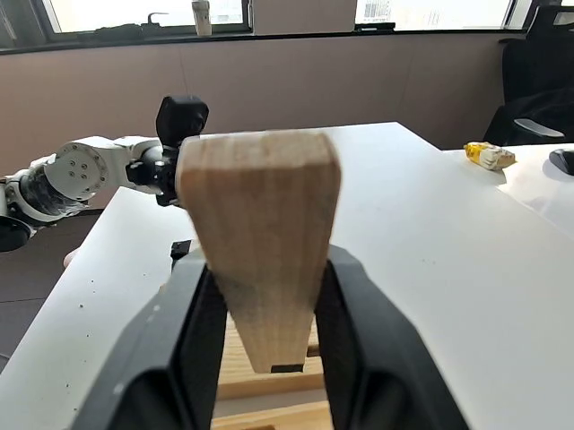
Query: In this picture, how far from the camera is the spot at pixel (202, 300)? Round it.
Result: Approximately 7 cm.
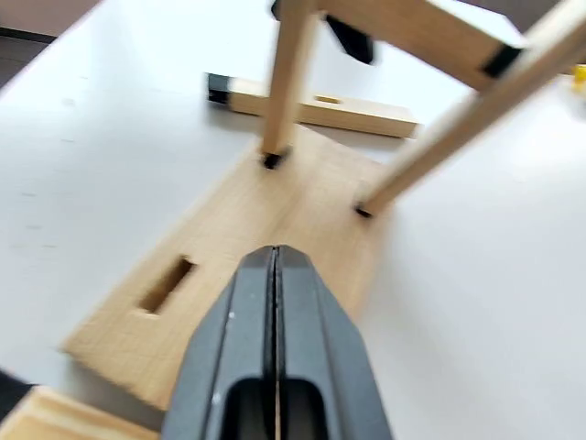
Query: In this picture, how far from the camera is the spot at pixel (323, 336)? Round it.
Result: Approximately 6 cm.
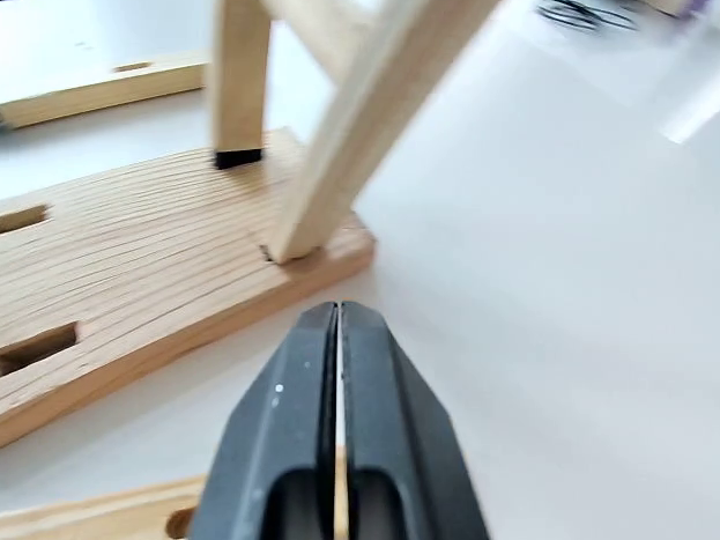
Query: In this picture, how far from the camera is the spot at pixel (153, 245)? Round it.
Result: Approximately 19 cm.
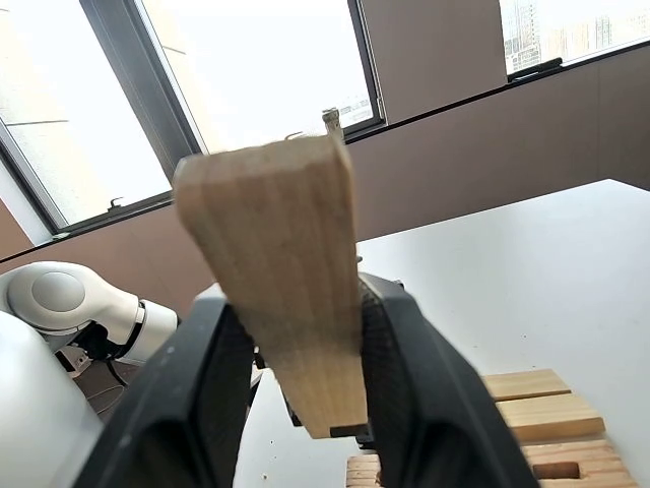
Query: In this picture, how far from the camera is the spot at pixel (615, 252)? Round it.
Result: Approximately 50 cm.
